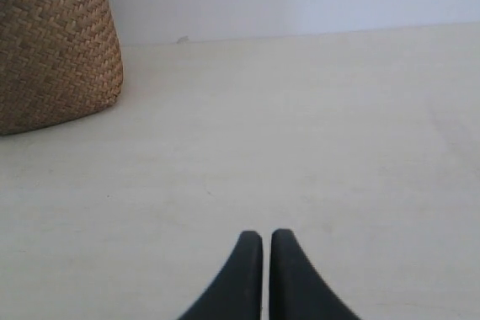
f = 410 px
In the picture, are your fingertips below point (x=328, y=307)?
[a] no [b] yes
a
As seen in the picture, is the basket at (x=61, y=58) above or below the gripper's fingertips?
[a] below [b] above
b
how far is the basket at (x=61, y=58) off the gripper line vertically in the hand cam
0.4 centimetres up
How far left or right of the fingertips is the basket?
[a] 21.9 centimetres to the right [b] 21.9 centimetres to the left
b
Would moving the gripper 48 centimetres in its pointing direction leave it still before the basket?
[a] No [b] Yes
a
